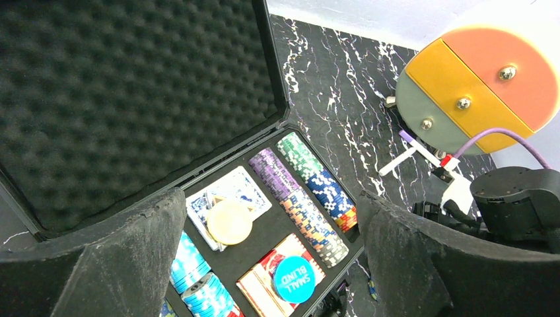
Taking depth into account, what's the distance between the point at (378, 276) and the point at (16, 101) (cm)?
30.5 cm
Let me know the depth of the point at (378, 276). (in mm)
118 mm
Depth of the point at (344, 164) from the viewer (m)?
0.512 m
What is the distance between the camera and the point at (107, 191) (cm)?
29.8 cm
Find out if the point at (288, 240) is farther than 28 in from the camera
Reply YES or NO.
NO
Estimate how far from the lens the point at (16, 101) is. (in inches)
9.4 in
